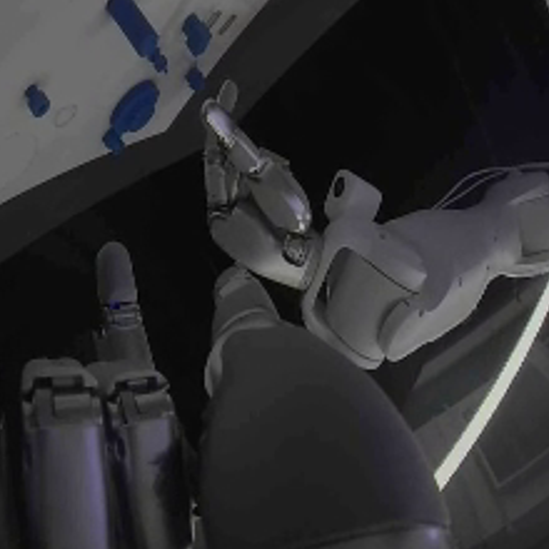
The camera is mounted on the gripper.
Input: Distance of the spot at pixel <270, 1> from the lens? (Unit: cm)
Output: Roughly 39.6 cm from the viewpoint.
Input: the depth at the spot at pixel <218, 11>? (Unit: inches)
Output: About 12.2 in from the camera.
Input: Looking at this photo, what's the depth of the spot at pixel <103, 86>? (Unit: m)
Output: About 0.254 m.
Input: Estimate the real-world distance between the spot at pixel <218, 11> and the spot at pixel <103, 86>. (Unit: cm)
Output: Approximately 13.6 cm.
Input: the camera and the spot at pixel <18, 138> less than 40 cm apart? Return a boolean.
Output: true
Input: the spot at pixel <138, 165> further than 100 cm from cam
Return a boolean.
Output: false
